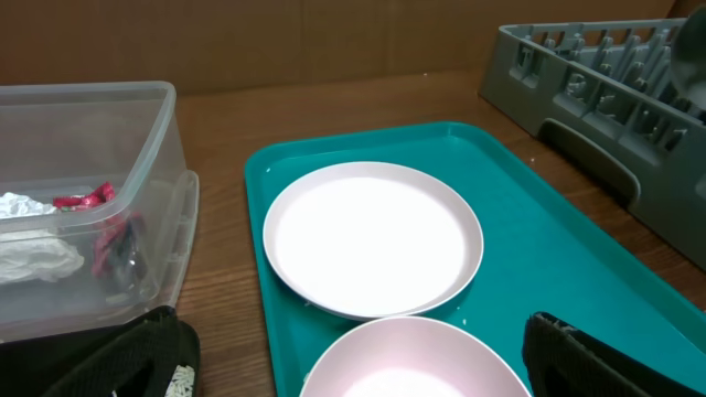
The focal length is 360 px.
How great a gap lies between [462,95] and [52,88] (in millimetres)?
528

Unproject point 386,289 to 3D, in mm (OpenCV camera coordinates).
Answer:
(25, 69, 277)

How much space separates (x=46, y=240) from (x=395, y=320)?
19.9cm

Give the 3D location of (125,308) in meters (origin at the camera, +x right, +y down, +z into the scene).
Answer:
(-0.157, 0.075, 0.244)

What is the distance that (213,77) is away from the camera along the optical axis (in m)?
0.554

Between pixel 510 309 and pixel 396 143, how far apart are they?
0.245m

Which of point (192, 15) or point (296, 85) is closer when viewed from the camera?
point (192, 15)

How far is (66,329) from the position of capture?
227mm

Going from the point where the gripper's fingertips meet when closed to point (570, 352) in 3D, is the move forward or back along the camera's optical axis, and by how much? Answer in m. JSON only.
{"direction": "back", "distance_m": 0.019}

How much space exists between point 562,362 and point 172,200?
0.299 metres

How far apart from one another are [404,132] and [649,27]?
1.698 feet

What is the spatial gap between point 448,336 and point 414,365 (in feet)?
0.096

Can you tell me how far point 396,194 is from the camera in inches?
14.28

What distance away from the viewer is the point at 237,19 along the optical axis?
0.515 m

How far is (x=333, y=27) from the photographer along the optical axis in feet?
1.843

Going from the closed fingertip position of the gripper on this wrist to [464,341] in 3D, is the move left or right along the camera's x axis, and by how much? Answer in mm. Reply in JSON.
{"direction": "right", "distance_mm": 64}

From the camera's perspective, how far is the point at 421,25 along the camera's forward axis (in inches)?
23.81

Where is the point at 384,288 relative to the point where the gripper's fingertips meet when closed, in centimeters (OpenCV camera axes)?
(2.5, 3.5, 18.3)

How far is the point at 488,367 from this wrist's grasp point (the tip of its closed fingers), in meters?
0.138

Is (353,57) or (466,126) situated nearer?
(466,126)

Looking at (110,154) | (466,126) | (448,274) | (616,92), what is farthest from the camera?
(466,126)

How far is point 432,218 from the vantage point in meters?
0.338

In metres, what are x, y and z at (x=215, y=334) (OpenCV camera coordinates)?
(-0.097, 0.095, 0.250)

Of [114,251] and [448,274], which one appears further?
[448,274]

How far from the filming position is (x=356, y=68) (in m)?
0.615

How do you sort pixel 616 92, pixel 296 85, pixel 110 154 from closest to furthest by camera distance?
pixel 110 154 < pixel 616 92 < pixel 296 85

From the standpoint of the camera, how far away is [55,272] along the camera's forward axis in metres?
0.213
